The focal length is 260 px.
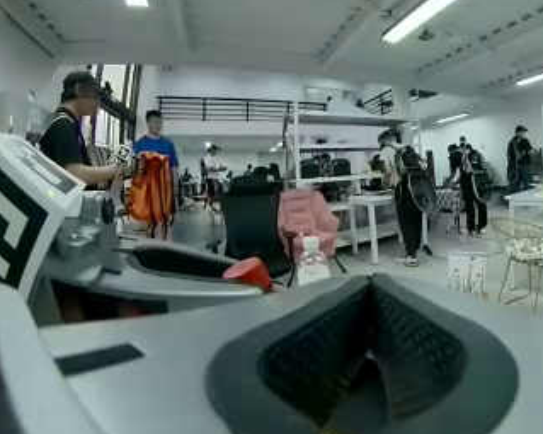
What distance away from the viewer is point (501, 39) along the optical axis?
1.842m

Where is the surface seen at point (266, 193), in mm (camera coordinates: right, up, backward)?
(-50, 211, -2410)

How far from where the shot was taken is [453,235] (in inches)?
118.87

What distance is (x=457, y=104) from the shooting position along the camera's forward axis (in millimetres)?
3383

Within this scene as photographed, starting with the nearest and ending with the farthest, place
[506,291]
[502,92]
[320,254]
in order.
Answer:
[320,254] → [506,291] → [502,92]

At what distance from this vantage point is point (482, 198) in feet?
8.338

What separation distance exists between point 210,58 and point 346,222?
2.903 m

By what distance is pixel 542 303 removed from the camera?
1.158m

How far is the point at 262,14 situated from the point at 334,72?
146.5 cm

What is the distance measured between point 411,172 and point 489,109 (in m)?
2.899

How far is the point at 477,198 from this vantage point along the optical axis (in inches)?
101.30

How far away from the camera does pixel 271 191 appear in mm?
2428

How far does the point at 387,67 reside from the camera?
3.358 metres

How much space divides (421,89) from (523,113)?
2.017 metres

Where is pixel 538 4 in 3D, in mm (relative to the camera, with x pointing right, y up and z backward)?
(2684, 2234, -1084)

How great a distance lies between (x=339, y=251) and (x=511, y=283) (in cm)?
210.0

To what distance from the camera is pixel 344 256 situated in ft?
10.292

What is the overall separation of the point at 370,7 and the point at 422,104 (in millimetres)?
2687

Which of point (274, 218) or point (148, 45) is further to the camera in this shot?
point (148, 45)

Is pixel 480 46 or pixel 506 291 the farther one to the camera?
pixel 480 46

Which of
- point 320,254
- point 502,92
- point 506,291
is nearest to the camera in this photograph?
point 320,254

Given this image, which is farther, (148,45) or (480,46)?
(148,45)

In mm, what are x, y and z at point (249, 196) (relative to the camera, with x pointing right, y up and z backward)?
(-189, 169, -2290)
